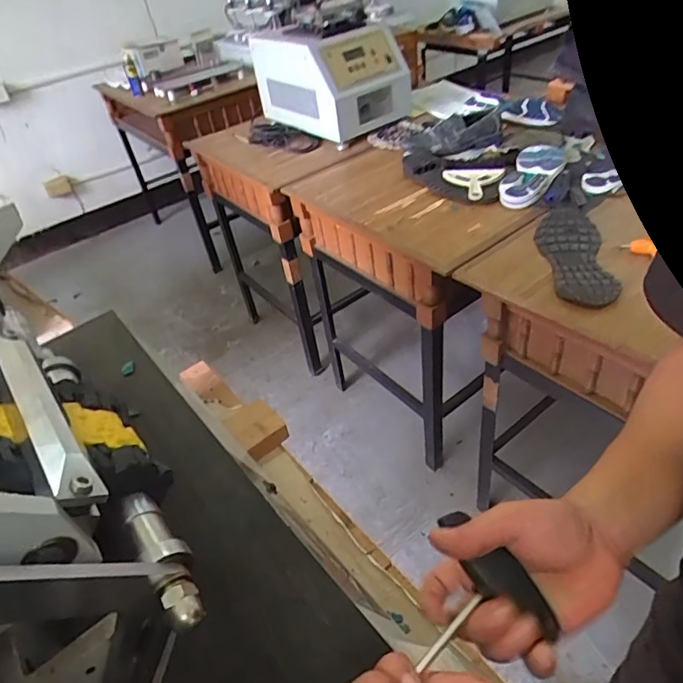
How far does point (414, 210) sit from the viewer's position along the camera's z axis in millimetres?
1135

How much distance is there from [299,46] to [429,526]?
1.366 meters

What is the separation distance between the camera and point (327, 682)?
0.394 m

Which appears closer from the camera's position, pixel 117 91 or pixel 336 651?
pixel 336 651

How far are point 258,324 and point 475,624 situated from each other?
1.914 meters

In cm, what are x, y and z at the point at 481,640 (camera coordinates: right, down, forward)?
(8.3, 17.8, 29.9)

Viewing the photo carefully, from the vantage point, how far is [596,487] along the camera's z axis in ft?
1.104

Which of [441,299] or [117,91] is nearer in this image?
[441,299]

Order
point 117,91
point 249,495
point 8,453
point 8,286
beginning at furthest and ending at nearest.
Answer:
point 117,91 → point 8,286 → point 249,495 → point 8,453

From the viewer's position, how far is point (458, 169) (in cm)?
119.2

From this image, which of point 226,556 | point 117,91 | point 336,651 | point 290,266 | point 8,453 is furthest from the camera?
point 117,91

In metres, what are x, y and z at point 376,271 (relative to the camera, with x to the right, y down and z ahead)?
(0.083, -0.168, 1.207)

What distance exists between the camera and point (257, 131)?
1608 millimetres

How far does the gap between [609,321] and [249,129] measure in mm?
1290

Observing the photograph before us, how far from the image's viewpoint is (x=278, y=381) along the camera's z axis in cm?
185.3

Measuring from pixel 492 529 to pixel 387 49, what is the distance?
149.1cm

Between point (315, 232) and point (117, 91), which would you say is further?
point (117, 91)

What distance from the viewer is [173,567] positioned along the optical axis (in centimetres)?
26.6

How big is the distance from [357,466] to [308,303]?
1.846ft

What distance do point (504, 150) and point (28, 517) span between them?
1.312 metres

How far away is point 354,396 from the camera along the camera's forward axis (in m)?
1.751

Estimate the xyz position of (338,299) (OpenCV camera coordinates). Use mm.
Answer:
(-9, -144, 1744)

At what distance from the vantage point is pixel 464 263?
95.6 cm
